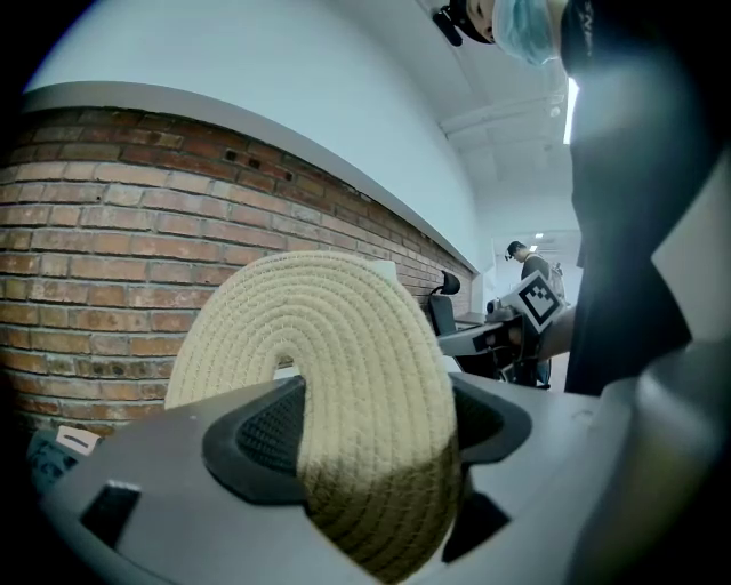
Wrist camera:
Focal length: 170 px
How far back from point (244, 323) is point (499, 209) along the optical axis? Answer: Approximately 217.0 cm
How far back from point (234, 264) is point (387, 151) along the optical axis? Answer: Approximately 26.2 cm
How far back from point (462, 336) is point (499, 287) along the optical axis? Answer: Approximately 298.1 cm
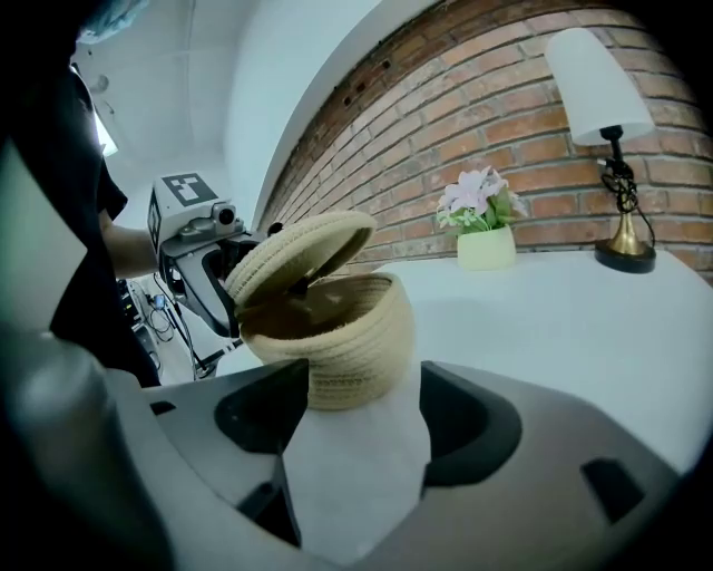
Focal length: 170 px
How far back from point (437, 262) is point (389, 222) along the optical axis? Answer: Approximately 11.2 cm
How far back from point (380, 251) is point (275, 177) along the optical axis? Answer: Approximately 30.5 cm
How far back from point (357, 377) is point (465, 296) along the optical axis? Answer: Approximately 13.3 cm
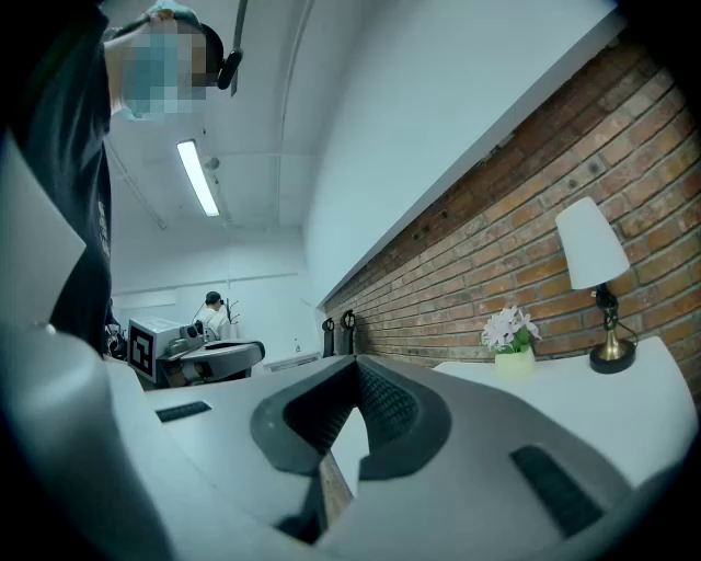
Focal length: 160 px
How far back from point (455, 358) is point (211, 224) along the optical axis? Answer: Approximately 200.7 cm
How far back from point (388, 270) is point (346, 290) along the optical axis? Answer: Approximately 71.3 cm
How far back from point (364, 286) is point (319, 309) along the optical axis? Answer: Approximately 142.4 cm
